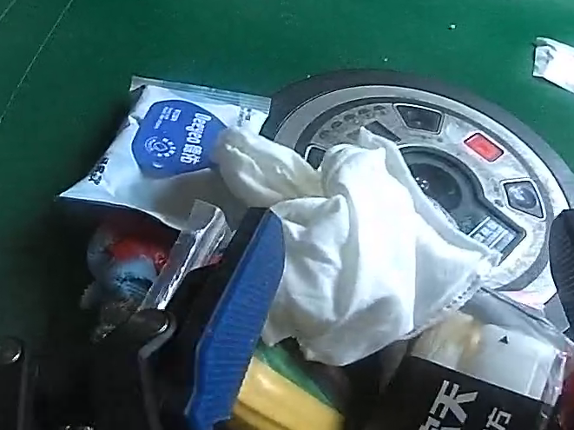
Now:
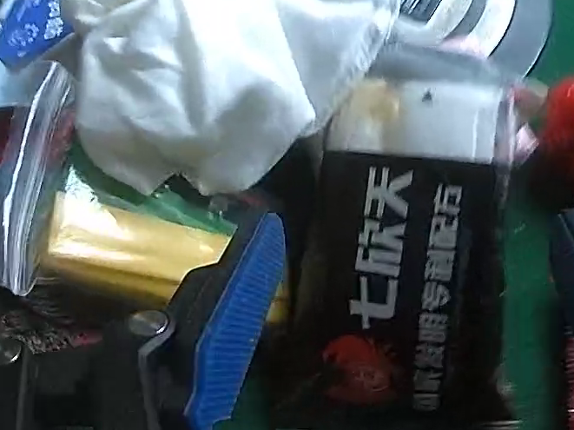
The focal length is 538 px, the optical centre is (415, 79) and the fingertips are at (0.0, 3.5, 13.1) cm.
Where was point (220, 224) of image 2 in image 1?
[305, 381]
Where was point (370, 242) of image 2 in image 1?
out of view
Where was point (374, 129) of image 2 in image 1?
[455, 352]
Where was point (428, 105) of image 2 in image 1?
[502, 346]
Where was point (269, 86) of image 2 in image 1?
[395, 302]
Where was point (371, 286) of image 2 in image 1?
out of view
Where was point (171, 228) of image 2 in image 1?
[278, 379]
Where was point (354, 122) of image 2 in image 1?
[440, 343]
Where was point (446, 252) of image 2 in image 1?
out of view
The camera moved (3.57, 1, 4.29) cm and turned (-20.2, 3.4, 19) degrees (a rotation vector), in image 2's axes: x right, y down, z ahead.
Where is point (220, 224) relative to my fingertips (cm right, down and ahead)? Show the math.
Match in image 1: (305, 381)
Lens distortion: too large to triangulate
Estimated depth ≈ 14.2 cm
Right of the camera ≈ -5.6 cm
Down from the camera ≈ 4.1 cm
Offset = (right, down, depth) - fingertips = (-5.6, 4.1, 14.2) - (0.0, 3.5, 13.1) = (-5.6, 0.6, 1.1) cm
If I closed now, would that point be between the fingertips? no
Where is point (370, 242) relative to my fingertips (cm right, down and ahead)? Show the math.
Match in image 1: out of view, so can't triangulate
Estimated depth ≈ 13.6 cm
Right of the camera ≈ -1.2 cm
Down from the camera ≈ 4.3 cm
Offset = (right, down, depth) - fingertips = (-1.2, 4.3, 13.6) - (0.0, 3.5, 13.1) = (-1.2, 0.8, 0.5) cm
If I closed now, would that point be between the fingertips? yes
